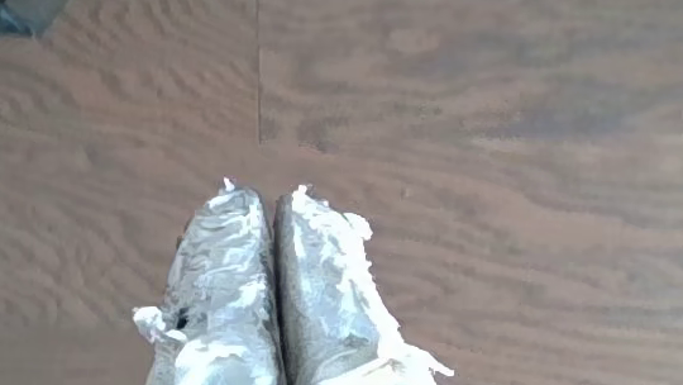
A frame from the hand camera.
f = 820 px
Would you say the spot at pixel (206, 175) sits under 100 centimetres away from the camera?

yes

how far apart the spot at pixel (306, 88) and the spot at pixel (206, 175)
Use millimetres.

They're about 94 millimetres apart.

